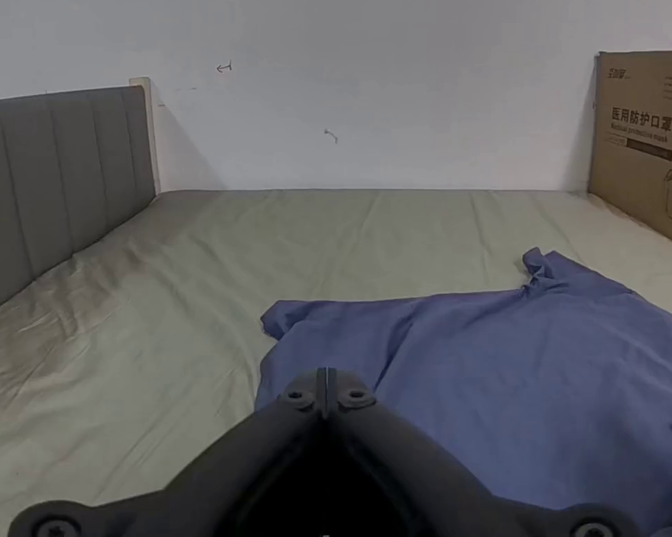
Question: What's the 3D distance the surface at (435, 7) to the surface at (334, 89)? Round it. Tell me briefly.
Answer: About 16 in apart.

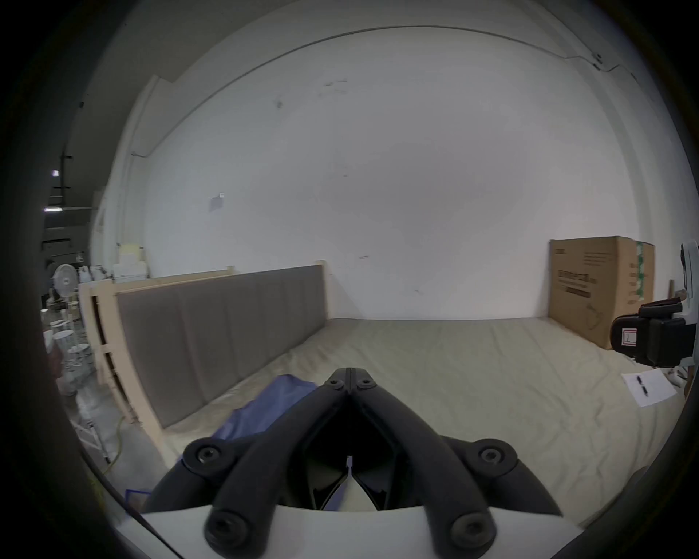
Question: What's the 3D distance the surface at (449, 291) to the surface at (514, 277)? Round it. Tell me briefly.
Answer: About 17 in apart.

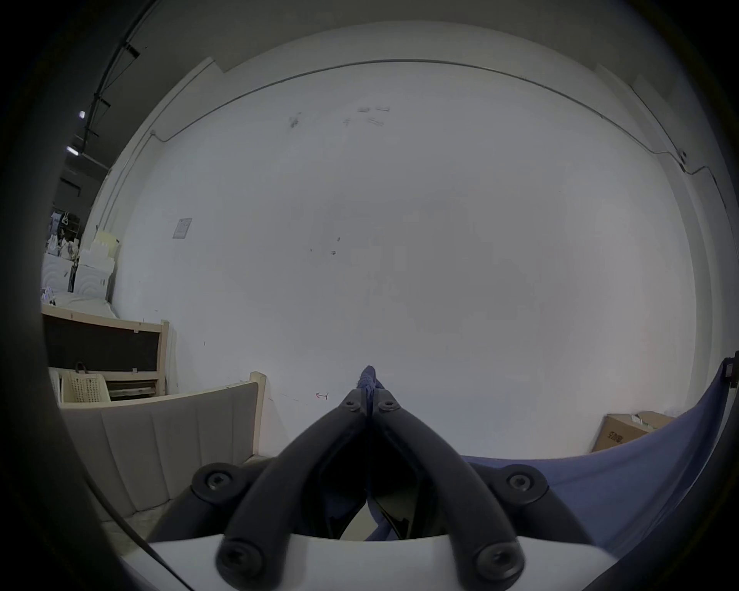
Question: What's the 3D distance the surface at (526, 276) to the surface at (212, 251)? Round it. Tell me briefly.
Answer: About 60 in apart.

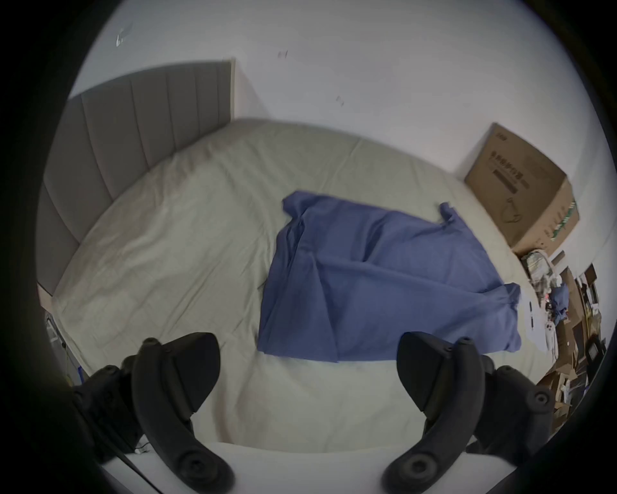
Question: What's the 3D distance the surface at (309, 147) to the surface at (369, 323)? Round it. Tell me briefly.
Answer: About 21 in apart.

